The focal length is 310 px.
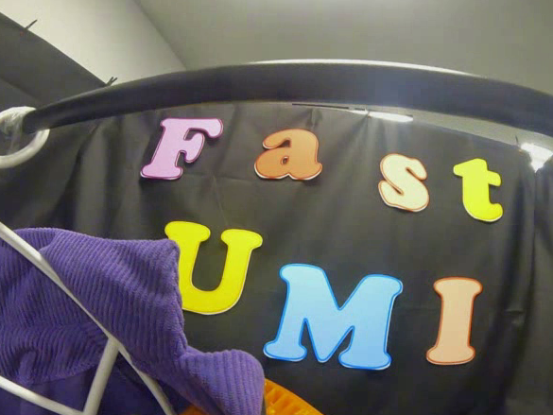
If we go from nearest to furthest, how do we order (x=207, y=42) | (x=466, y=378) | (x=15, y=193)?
(x=466, y=378) → (x=15, y=193) → (x=207, y=42)

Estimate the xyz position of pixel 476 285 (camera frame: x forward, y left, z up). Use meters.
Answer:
(0.784, -0.645, -0.257)

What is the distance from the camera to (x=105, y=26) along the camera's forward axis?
57.89 inches

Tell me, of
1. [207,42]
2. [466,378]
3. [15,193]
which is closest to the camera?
[466,378]

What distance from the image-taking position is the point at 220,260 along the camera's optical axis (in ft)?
2.970

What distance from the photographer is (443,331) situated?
2.411 ft

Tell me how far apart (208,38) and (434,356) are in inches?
109.29

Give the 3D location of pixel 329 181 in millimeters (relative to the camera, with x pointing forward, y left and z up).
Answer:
(1010, -179, 99)

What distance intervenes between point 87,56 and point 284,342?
2.080m

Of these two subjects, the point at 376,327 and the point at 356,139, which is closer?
the point at 376,327

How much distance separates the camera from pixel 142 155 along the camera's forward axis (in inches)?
45.37

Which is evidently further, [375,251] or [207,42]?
[207,42]

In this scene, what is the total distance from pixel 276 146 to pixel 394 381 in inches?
38.22

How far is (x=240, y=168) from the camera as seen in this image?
1.073 metres

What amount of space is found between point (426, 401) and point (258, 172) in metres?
1.024

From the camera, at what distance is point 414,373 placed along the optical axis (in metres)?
0.690

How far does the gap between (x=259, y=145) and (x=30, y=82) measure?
105.5cm

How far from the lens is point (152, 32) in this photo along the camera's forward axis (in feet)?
6.552

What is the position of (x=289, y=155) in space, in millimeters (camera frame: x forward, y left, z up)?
(1084, -50, 214)

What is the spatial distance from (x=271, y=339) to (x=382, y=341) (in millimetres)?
315

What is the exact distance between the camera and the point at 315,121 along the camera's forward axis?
1.168m

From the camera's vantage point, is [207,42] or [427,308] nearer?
[427,308]

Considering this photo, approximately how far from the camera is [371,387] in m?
0.683
